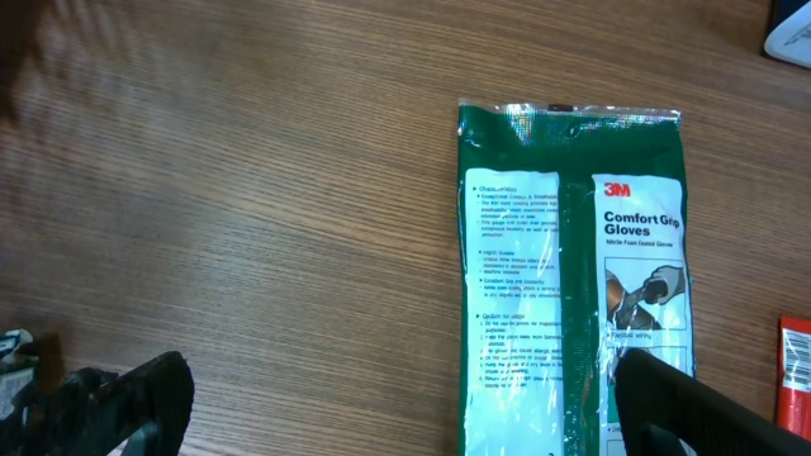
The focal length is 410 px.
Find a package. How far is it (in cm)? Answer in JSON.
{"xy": [573, 189], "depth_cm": 23.1}
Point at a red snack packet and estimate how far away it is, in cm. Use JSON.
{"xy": [792, 392], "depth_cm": 22.9}
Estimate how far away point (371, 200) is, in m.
0.237
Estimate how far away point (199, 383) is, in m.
0.220
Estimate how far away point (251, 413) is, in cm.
21.9
